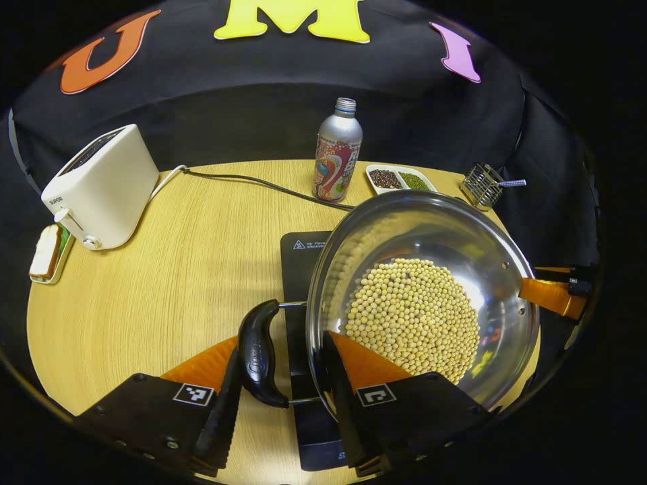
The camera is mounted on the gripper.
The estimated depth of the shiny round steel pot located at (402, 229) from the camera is 20.6 centimetres.
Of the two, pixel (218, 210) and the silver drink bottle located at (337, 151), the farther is pixel (218, 210).
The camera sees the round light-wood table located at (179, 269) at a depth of 23.9 centimetres.
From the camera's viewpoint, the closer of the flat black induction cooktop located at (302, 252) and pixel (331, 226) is the flat black induction cooktop located at (302, 252).
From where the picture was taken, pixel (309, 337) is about 11.4 centimetres away.
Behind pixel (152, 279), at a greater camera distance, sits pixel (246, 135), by 17.5 centimetres.
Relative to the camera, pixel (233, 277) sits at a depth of 24.7 centimetres.
